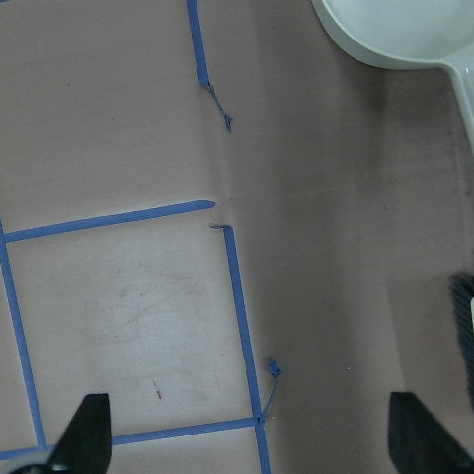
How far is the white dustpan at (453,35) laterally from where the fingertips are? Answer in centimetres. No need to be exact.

Close to 22 centimetres right.

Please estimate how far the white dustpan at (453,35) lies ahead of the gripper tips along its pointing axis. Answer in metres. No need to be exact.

Approximately 0.32 metres.

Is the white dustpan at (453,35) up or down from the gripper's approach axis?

It's up.

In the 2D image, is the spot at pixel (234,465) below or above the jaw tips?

In the 2D image, the spot at pixel (234,465) is below the jaw tips.

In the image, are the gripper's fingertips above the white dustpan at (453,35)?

No.

